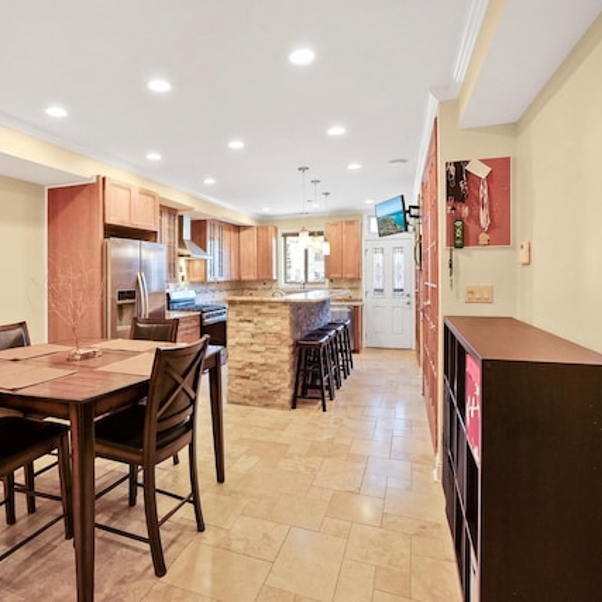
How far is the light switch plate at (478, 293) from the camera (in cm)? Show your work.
Edge pixels: (464, 293), (492, 293)
True size ≈ 18.3 cm
Apparent size = 492 − 464 = 28 px
Focal length ≈ 420 px
Distance = focal length × true size ÷ apparent size = 420 × 18.3 ÷ 28 = 274.5 cm
